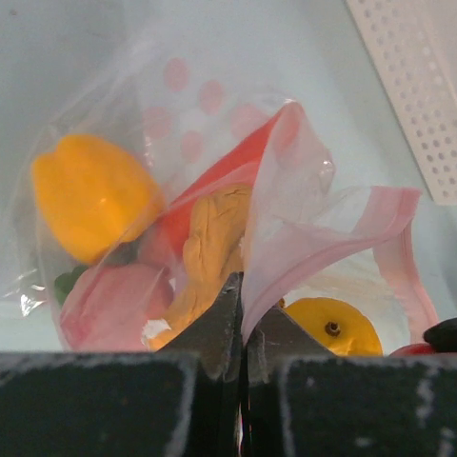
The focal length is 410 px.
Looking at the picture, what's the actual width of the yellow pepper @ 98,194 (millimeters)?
Close to 74 mm.

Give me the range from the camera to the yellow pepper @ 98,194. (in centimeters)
26.4 cm.

